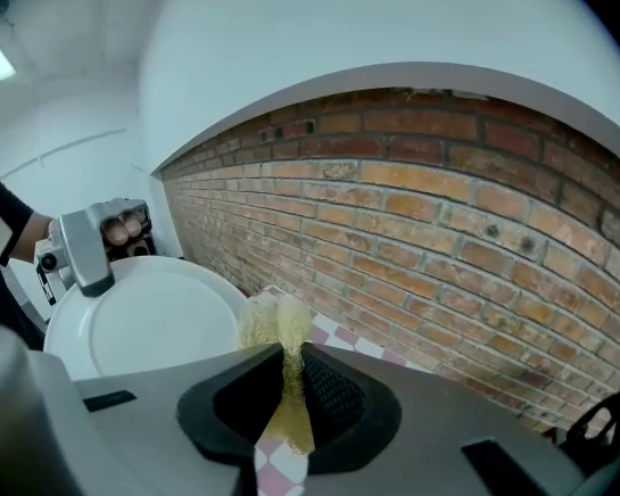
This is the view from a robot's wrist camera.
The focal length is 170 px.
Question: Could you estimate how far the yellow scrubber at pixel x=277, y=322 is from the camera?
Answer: roughly 4.3 inches

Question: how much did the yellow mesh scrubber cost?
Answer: i can't tell what it cost from a photo.

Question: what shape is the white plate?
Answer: the plate is round.

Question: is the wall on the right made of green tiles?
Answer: no, it's reddish-brown brick

